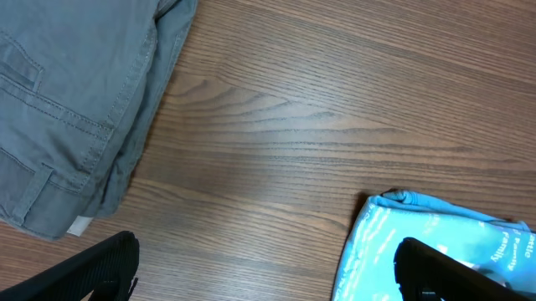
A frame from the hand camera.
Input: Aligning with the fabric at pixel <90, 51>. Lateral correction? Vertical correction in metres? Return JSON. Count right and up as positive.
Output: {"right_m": -0.130, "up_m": 0.051}
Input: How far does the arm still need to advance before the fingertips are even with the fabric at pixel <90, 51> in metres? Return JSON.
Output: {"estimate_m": 0.138}
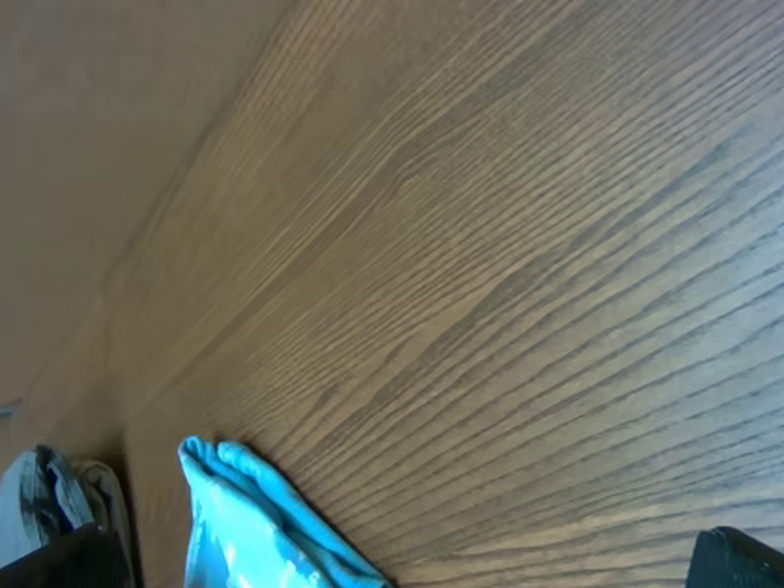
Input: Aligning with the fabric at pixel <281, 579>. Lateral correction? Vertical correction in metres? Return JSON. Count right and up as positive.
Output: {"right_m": -0.083, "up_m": -0.239}
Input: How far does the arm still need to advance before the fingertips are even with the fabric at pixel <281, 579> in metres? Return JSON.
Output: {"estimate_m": 0.221}
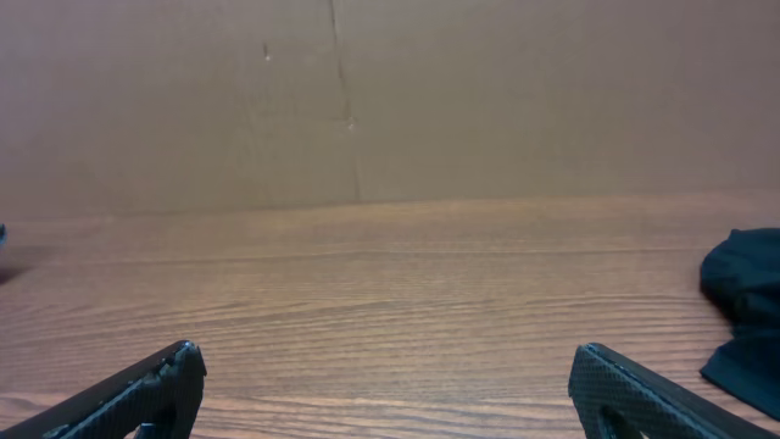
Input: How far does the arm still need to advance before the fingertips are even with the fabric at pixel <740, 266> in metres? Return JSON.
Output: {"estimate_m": 0.240}
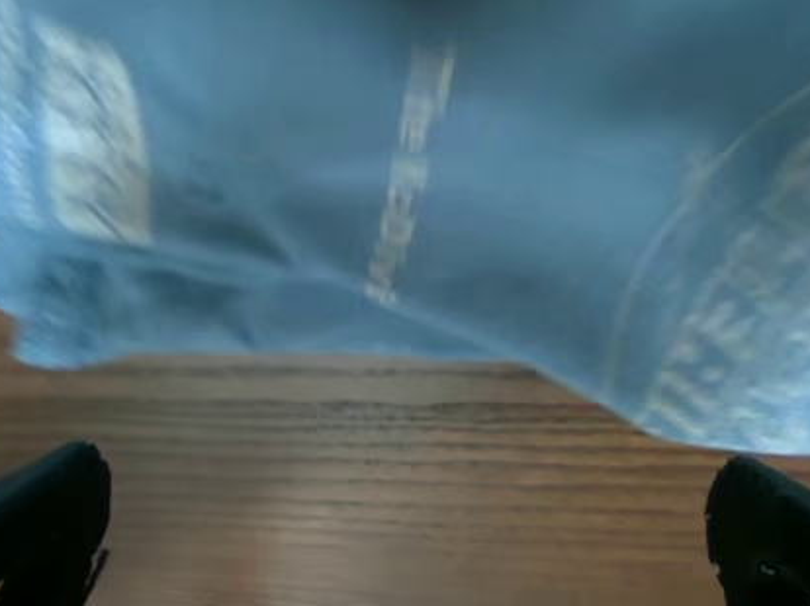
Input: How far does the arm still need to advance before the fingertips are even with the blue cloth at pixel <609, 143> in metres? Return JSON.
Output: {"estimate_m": 0.065}
